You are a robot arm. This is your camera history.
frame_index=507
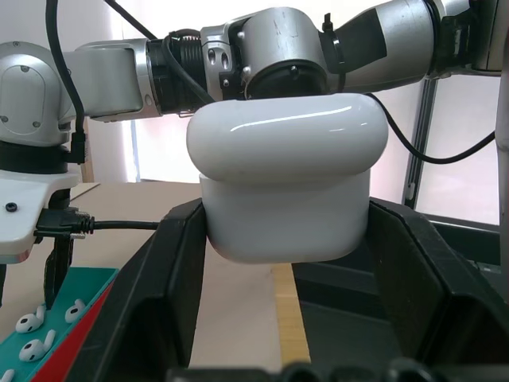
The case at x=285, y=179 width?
I'd estimate 4.7 cm.
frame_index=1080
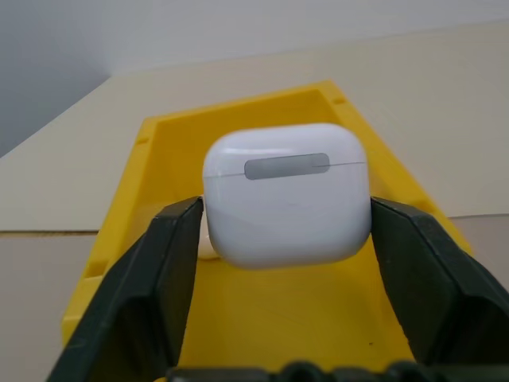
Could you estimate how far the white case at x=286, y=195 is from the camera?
Around 8.9 cm.
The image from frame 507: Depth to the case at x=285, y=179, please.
The depth is 8.0 cm.
